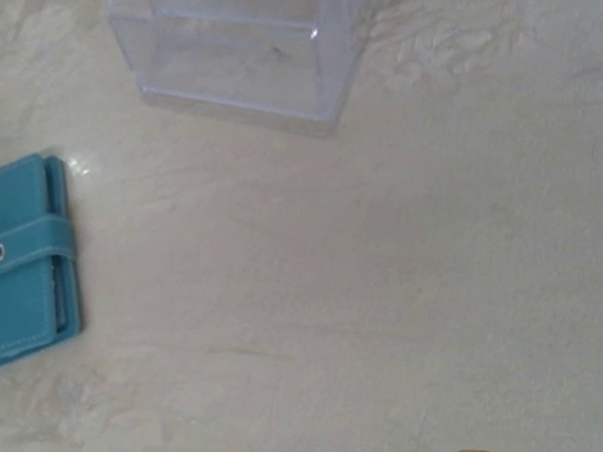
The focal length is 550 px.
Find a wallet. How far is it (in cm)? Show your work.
Location: (10, 296)
Endpoints: (0, 167), (13, 360)
Apparent size = √((13 - 0)² + (360 - 167)²) = 193 px
Real size ≈ 10.4 cm
Distance from the camera = focal length · real size / apparent size = 550 · 10.4 / 193 = 29.6 cm
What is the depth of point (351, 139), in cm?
23.6
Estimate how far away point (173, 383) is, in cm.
24.7
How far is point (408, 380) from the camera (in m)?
0.21
